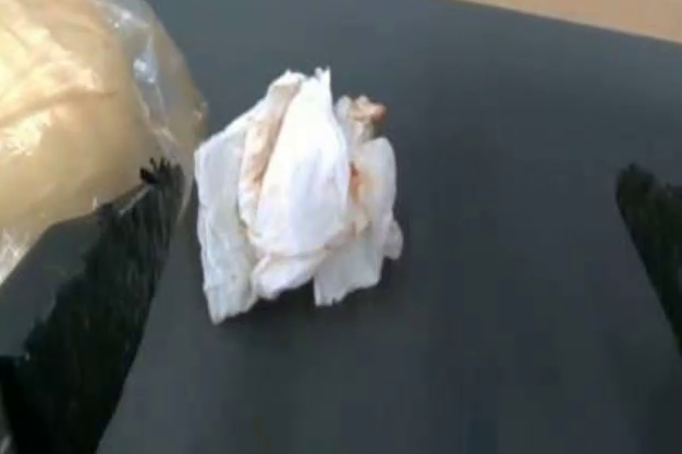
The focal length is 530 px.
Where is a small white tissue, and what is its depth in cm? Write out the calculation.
Position in the image: (294, 182)
Endpoints: (198, 203), (395, 182)
Size in pixels = √((395 - 198)² + (203 - 182)²) = 198 px
True size ≈ 5.5 cm
Distance = focal length × true size / size in pixels = 530 × 5.5 / 198 = 14.7 cm
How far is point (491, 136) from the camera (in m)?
0.210
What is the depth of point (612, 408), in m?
0.157
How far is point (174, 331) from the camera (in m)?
0.146
